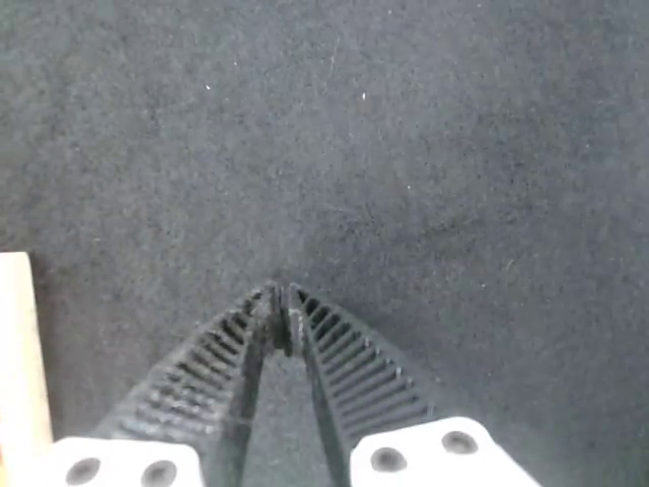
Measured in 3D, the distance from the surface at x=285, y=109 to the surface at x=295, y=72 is 1.2 centimetres.
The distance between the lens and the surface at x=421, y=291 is 14.3 centimetres.
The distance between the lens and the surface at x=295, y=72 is 14.4 centimetres.
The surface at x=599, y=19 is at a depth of 14.2 centimetres.
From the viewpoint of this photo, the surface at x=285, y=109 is 14.4 centimetres away.
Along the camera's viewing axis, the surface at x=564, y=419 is 14.4 centimetres out.
